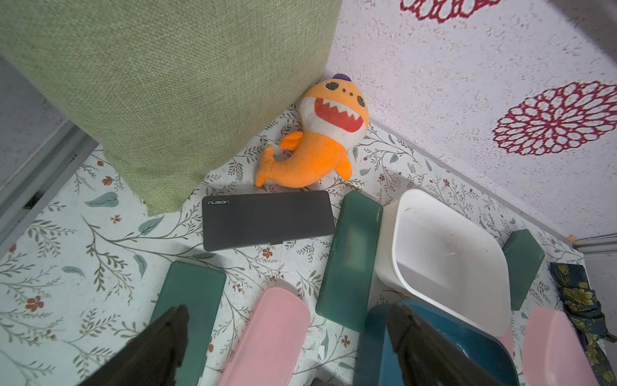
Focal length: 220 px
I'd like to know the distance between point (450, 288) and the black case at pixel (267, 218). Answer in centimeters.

They're about 36.0 cm apart.

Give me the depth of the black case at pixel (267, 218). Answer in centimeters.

The depth is 31.3 cm.

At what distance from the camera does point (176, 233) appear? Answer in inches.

Roughly 11.1 in.

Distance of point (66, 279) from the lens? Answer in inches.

Maybe 8.9 in.

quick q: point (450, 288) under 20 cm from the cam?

No.

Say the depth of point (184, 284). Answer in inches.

Depth: 9.7 in.

